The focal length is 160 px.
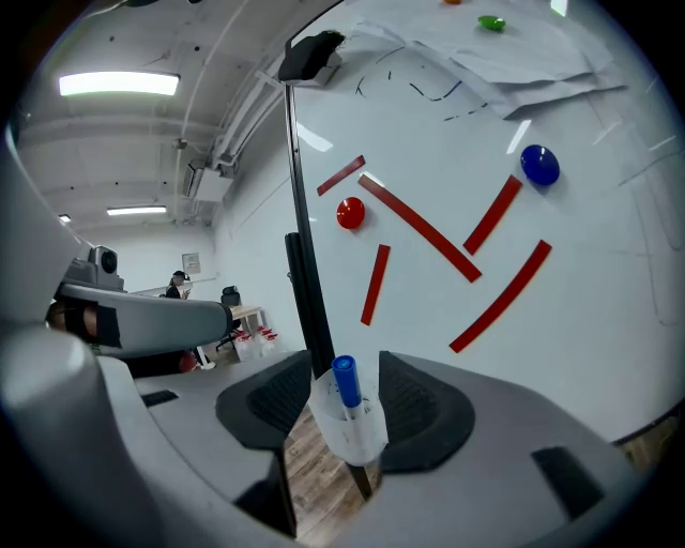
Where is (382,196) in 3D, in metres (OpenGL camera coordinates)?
(0.032, 0.065, -0.129)

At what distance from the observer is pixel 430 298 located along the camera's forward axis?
0.117 m

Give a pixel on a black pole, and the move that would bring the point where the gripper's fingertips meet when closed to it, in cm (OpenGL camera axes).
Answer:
(305, 269), offset (-4.1, 5.7, -8.8)

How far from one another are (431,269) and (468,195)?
0.060 meters

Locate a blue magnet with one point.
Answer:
(541, 166)

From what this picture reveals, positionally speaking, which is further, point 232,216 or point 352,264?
point 232,216

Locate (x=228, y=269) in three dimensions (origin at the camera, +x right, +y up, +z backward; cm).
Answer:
(-261.0, 7.2, -316.1)

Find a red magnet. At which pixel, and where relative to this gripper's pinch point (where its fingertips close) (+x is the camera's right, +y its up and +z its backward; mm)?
(350, 213), offset (12, 106, -33)

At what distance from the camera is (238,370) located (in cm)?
5.4

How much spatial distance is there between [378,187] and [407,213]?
0.035 metres

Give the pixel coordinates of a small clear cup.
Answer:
[353, 434]

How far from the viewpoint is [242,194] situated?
7.617 ft

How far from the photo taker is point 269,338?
1624mm

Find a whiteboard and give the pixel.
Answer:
[610, 322]

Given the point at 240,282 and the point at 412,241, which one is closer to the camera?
the point at 412,241

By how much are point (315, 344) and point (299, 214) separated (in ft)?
0.549

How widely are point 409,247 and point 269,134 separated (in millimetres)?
2737

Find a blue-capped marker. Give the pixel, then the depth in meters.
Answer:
[345, 382], 0.099 meters

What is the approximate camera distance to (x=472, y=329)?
99 mm

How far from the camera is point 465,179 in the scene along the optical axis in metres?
0.090

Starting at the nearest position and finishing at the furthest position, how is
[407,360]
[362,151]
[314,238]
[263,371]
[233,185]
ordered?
[263,371], [407,360], [362,151], [314,238], [233,185]

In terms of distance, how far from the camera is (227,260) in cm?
313.3

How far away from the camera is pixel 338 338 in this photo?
182mm
